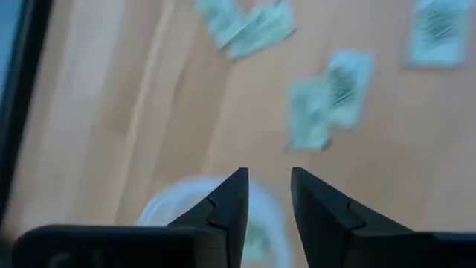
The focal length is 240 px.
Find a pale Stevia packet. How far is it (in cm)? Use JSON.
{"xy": [270, 27], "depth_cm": 21.6}
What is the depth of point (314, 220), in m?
0.078
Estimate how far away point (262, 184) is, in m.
0.222
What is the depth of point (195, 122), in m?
0.238
